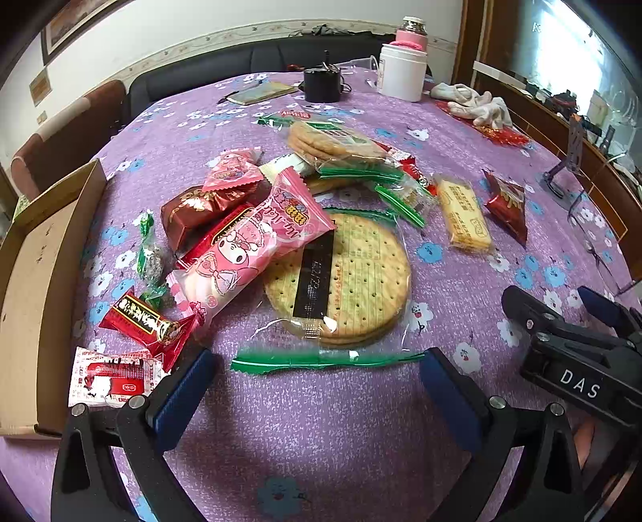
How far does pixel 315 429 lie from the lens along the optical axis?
9.3 cm

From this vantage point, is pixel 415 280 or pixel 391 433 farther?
pixel 415 280

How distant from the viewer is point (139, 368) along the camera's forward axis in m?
0.10

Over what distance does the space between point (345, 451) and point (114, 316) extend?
13.3 centimetres

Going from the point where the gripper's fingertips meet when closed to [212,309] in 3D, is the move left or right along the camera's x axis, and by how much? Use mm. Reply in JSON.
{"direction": "left", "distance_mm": 49}

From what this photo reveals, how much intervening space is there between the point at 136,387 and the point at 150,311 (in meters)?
0.04

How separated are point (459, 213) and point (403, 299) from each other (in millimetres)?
98

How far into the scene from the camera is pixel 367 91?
1.130 feet

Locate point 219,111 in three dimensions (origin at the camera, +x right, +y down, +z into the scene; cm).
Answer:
(-15.9, -26.8, 31.1)

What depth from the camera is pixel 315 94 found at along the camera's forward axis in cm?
30.0

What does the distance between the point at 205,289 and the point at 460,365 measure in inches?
5.26

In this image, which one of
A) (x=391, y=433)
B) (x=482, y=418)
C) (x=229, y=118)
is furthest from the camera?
(x=229, y=118)

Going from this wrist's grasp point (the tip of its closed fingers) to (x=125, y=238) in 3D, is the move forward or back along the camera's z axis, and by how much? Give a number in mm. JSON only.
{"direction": "forward", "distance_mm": 27}

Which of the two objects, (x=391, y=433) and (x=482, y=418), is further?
(x=391, y=433)

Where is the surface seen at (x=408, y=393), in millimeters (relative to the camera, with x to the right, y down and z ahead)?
(43, 55, 101)

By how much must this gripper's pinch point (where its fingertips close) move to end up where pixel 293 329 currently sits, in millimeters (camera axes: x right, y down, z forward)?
(-10, -12, -24)

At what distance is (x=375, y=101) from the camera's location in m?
0.30

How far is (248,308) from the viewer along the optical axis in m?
0.13

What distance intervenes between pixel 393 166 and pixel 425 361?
134 millimetres

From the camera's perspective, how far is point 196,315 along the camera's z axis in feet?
0.36

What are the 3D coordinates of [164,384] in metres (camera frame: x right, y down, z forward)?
(-0.058, 0.041, 0.074)

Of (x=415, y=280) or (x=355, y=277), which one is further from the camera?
(x=415, y=280)

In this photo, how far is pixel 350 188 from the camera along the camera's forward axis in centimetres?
18.3

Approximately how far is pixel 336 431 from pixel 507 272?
0.15 meters

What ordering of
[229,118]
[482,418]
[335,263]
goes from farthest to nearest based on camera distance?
[229,118] → [335,263] → [482,418]

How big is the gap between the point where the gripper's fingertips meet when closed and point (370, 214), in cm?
8.1

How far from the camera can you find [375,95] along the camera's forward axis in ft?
1.06
